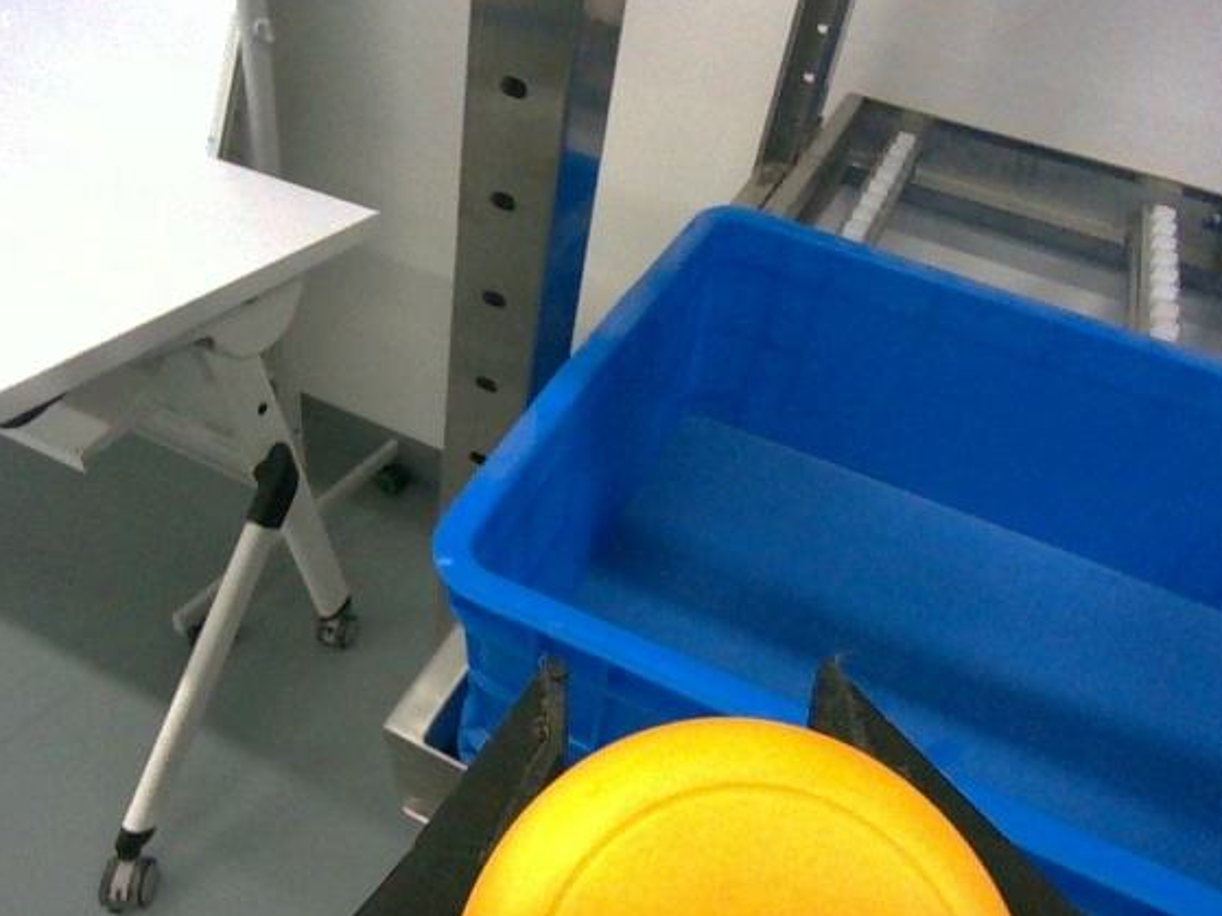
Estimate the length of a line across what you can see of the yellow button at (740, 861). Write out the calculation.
Physical size: about 3.7 cm
Endpoints: (486, 861), (982, 861)
Apparent size = 982 - 486 = 496 px
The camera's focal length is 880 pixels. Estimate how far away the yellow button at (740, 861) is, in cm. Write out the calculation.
Depth = focal length * physical size / apparent size = 880 * 3.7 / 496 = 6.6 cm
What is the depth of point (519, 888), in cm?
6.5
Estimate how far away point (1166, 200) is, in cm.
94.7
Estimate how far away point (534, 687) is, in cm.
8.9
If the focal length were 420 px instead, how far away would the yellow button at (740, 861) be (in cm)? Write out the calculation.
Depth = focal length * physical size / apparent size = 420 * 3.7 / 496 = 3.1 cm
